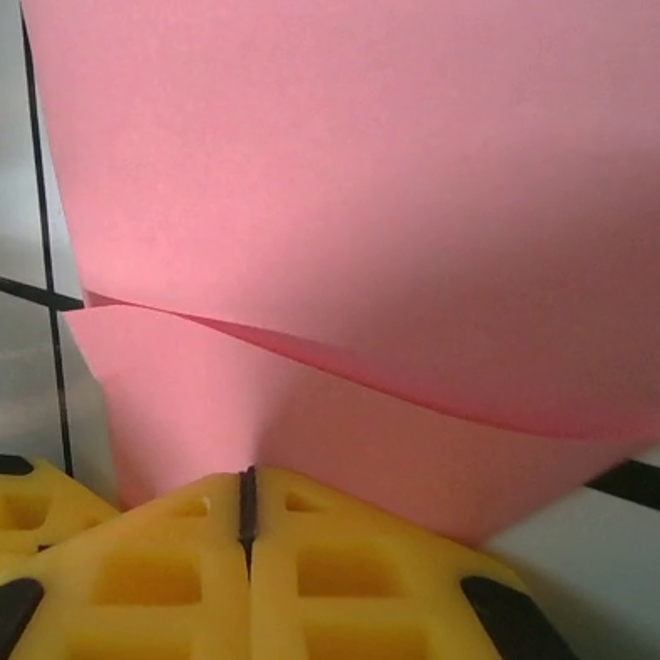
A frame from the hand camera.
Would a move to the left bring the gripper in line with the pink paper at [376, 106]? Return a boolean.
False

